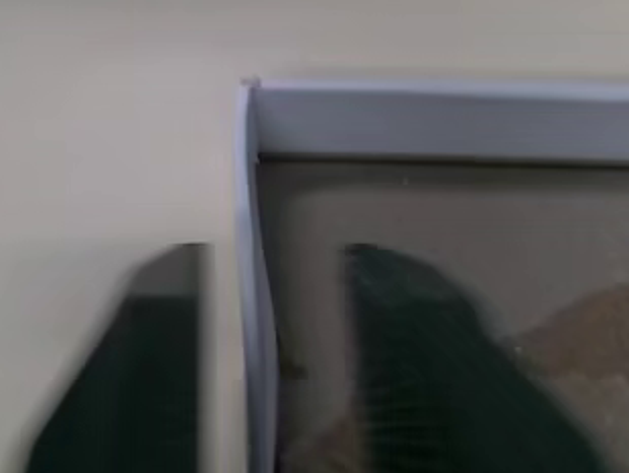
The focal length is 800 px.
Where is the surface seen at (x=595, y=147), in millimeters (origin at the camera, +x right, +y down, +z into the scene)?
(50, -16, 151)

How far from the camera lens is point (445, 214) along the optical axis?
0.14 m

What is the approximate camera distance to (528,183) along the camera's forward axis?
0.491 ft

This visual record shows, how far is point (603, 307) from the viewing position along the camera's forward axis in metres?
0.14

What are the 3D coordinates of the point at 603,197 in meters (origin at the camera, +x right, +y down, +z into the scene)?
(0.051, -0.007, 0.152)

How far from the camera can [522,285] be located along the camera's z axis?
0.14 meters

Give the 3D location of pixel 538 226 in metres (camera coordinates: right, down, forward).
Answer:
(0.039, -0.002, 0.147)

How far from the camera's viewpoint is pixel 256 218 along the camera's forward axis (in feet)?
0.43

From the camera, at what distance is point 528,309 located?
141mm

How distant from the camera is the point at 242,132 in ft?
0.42

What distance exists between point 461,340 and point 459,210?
69 millimetres

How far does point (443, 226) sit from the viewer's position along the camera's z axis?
143 millimetres

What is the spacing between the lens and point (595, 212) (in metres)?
0.15
